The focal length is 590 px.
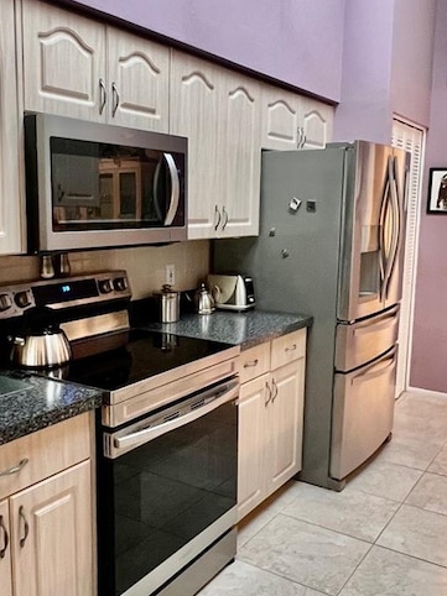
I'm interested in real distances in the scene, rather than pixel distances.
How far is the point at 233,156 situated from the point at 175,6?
77 centimetres

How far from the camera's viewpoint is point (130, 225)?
7.29ft

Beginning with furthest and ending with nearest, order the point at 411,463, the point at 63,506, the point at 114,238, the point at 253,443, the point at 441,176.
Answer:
the point at 441,176, the point at 411,463, the point at 253,443, the point at 114,238, the point at 63,506

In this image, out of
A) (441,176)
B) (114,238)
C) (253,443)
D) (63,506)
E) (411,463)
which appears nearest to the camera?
(63,506)

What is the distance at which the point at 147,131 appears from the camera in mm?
2255

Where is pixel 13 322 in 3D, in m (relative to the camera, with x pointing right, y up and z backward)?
(-0.77, -0.09, -2.09)

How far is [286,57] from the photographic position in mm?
3135

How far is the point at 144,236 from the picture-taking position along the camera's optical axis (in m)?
2.29

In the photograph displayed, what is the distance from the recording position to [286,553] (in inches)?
102

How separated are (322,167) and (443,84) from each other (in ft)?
7.00

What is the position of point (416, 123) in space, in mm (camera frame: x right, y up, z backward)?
(1353, 1239, -4313)

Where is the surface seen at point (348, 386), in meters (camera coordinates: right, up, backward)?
(0.63, -0.45, -3.08)

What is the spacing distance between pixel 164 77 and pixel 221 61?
41 cm

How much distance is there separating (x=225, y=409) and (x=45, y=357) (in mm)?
741

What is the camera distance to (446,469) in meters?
3.52

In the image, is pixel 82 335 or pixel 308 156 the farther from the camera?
pixel 308 156

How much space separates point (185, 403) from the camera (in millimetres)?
2076

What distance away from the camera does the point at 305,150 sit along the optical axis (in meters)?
3.04

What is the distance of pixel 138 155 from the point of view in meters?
2.21

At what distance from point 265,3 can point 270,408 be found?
1967 millimetres

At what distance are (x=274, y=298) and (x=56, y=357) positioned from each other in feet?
4.81

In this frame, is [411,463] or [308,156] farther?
[411,463]

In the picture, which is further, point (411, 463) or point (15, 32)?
point (411, 463)
